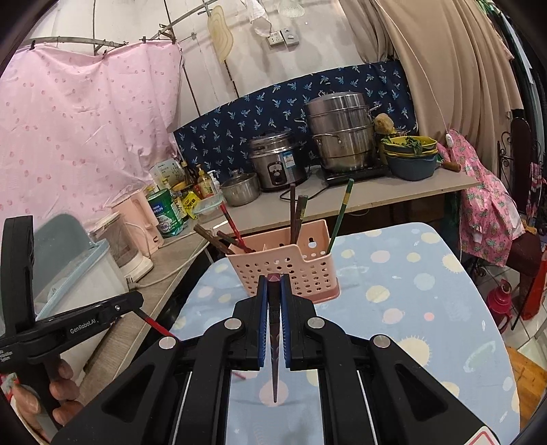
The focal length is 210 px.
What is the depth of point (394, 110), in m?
0.85
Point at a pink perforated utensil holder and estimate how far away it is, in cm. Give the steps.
Location: (312, 271)
Opposite edges: (239, 278), (332, 258)
Size in pixels = sqrt((332 - 239)**2 + (278 - 258)**2) = 95 px
True size ~ 17.8 cm
Depth = focal length * true size / size in pixels = 210 * 17.8 / 95 = 39.3 cm
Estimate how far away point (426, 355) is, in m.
0.21
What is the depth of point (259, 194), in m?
1.00
